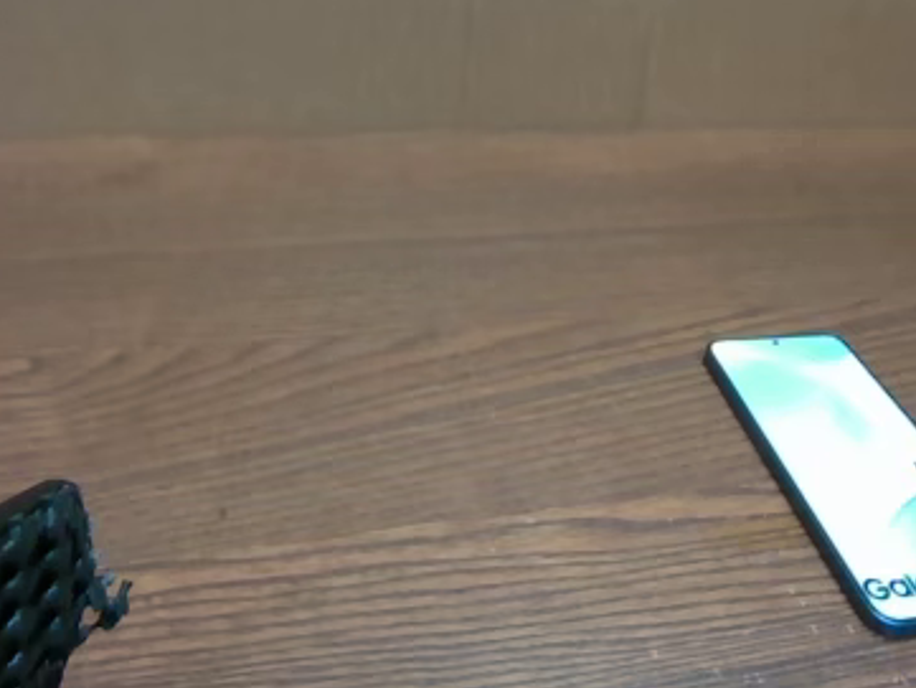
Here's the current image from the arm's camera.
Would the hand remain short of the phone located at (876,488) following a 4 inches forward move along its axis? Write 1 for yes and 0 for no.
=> 1
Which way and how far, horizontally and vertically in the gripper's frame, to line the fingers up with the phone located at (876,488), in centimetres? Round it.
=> right: 15 centimetres, down: 16 centimetres
